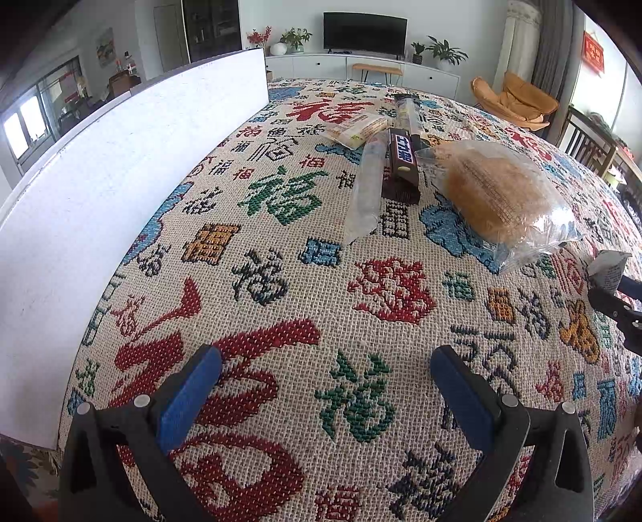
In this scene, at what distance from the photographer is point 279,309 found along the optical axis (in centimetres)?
12.4

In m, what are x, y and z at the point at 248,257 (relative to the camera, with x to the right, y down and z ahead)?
(-0.046, -0.011, 0.144)

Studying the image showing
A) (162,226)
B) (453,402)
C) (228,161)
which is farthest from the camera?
(228,161)

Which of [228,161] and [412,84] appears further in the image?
[412,84]

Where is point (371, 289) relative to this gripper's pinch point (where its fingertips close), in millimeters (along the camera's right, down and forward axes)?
(25, -28, 1)

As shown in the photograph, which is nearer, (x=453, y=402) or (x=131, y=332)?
(x=453, y=402)

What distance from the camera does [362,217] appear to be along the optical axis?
5.65 inches

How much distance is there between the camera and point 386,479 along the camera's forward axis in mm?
78

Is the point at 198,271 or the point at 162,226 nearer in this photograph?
the point at 198,271

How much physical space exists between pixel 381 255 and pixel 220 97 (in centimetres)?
24.3

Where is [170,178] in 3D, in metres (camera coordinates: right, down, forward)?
(-0.138, -0.087, 0.178)

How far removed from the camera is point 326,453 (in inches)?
3.38

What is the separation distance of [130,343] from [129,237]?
0.088m

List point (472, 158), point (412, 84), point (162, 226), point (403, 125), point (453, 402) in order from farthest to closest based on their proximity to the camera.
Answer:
point (412, 84), point (403, 125), point (162, 226), point (472, 158), point (453, 402)

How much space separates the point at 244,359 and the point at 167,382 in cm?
4.4

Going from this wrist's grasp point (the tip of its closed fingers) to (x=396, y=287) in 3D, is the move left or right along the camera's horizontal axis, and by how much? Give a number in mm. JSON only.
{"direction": "right", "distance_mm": 40}

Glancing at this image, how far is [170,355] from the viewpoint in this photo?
108 millimetres

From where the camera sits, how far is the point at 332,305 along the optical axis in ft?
0.415

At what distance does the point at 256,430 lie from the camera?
0.090m

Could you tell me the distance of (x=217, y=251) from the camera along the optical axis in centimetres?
14.7

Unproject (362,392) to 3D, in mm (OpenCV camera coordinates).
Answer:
(17, 52, 102)

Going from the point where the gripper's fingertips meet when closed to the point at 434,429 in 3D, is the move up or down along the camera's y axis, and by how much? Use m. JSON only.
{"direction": "down", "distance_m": 0.035}

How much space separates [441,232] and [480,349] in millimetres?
84

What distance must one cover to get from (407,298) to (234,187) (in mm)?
157

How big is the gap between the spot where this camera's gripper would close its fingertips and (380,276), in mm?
48

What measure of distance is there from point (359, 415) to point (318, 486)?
0.125ft

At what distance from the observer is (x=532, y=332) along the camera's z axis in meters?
0.112
